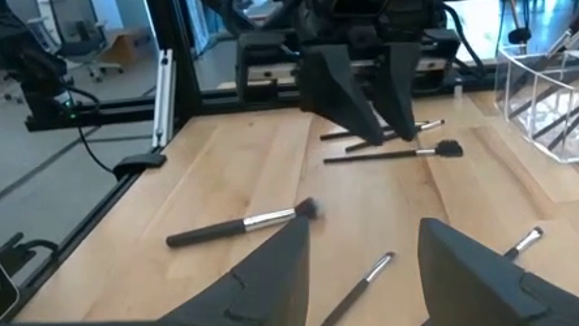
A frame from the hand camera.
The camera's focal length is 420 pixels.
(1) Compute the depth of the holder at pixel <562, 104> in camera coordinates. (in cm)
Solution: 39.6cm
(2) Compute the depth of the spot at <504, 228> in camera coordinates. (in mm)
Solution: 326mm
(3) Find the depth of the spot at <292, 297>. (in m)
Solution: 0.076m
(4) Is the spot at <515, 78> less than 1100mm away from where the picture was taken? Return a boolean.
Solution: True
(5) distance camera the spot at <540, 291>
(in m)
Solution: 0.065m
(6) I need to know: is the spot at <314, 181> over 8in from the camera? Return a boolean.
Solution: True
